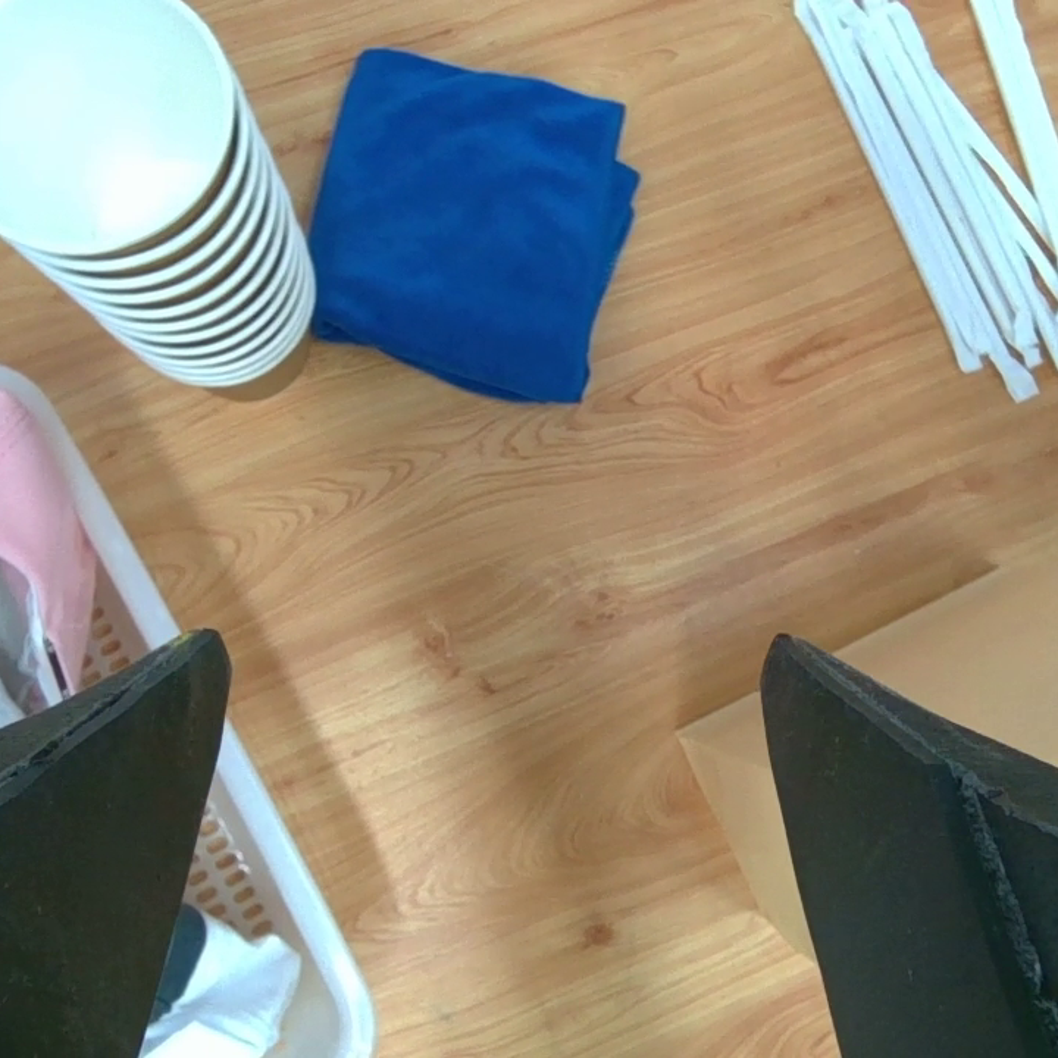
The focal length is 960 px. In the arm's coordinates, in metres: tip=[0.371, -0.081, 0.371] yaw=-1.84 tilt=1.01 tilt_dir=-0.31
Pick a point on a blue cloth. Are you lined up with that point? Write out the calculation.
Blue cloth: at (475, 203)
Going straight down, the gripper lands at: (450, 662)
Offset right in the picture ~ 0.009 m
Offset up in the picture ~ 0.239 m
Picture right, in the arm's axes = (cos(yaw), sin(yaw)) = (cos(-1.84), sin(-1.84)) = (-0.266, -0.964)
Picture up, in the arm's axes = (-sin(yaw), cos(yaw)) = (0.964, -0.266)
Move = offset right * picture right + offset up * picture up = 0.009 * (-0.266, -0.964) + 0.239 * (0.964, -0.266) = (0.228, -0.072) m
Goal = tip + move = (0.371, -0.081) + (0.228, -0.072) = (0.599, -0.153) m
Distance to move = sqrt(0.228**2 + (-0.072)**2) = 0.239 m
Lined up (within 0.02 m)? 0.239 >= 0.02, so no
